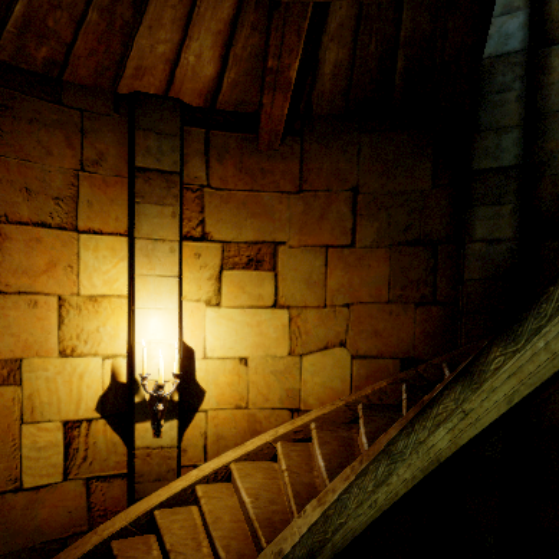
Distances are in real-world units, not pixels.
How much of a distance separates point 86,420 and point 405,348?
3554 mm

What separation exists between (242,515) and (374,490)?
5.80 ft

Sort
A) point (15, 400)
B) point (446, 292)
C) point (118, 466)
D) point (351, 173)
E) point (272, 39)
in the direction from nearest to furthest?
point (272, 39)
point (15, 400)
point (118, 466)
point (446, 292)
point (351, 173)

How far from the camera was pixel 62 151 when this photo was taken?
4.68m

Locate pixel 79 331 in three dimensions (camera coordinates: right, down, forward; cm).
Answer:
(-205, 54, 460)

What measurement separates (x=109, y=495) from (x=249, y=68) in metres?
4.51

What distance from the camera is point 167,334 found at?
192 inches

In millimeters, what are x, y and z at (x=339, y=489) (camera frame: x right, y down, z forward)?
(368, 1265, 2646)

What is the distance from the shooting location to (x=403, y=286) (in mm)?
5264

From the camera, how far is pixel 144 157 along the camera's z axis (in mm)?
4944

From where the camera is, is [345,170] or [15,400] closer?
[15,400]

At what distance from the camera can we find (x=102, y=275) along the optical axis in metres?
4.77

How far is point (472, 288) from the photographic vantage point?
494 cm

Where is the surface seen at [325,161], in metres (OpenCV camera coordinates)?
(0.51, -1.30, 5.51)

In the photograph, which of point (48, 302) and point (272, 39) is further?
point (48, 302)

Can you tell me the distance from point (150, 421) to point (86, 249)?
1.92 metres

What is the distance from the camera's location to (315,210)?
5.46 metres

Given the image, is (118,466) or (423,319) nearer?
(118,466)

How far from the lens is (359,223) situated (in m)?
5.42

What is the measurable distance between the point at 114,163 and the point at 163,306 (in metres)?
1.57

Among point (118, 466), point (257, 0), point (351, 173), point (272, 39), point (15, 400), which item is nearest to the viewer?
point (272, 39)

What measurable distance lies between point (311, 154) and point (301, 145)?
0.15 meters

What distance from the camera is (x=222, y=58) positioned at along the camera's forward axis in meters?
4.42
